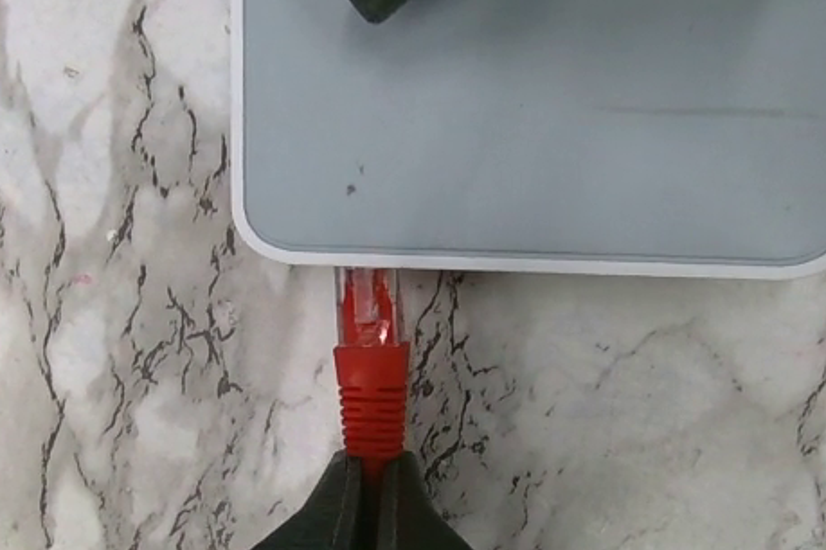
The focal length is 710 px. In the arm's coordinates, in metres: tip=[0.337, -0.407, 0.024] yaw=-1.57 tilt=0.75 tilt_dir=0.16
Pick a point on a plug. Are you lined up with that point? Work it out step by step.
Plug: pixel (366, 326)
Spot straight below the gripper: (383, 462)
Offset right in the picture ≈ 0.001 m
Offset up in the picture ≈ 0.031 m
Picture right, in the arm's axes = (cos(yaw), sin(yaw)) = (cos(-1.57), sin(-1.57)) = (0.001, -1.000)
Picture up, in the arm's axes = (-sin(yaw), cos(yaw)) = (1.000, 0.001)
Move = offset right · picture right + offset up · picture up = 0.001 · (0.001, -1.000) + 0.031 · (1.000, 0.001) = (0.031, -0.001) m
Target = tip + move = (0.337, -0.407) + (0.031, -0.001) = (0.368, -0.408) m
Length of the move = √(0.031² + (-0.001)²) = 0.031 m
Lined up (within 0.02 m)? 0.031 ≥ 0.02, so no
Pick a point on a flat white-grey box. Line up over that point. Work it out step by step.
Flat white-grey box: pixel (585, 119)
Spot straight below the gripper: (383, 462)
Offset right in the picture ≈ 0.038 m
Offset up in the picture ≈ 0.065 m
Picture right, in the arm's axes = (cos(yaw), sin(yaw)) = (cos(-1.57), sin(-1.57)) = (0.001, -1.000)
Picture up, in the arm's axes = (-sin(yaw), cos(yaw)) = (1.000, 0.001)
Move = offset right · picture right + offset up · picture up = 0.038 · (0.001, -1.000) + 0.065 · (1.000, 0.001) = (0.065, -0.038) m
Target = tip + move = (0.337, -0.407) + (0.065, -0.038) = (0.402, -0.445) m
Length of the move = √(0.065² + (-0.038)²) = 0.075 m
Lined up before moving (within 0.02 m)? 0.075 ≥ 0.02, so no
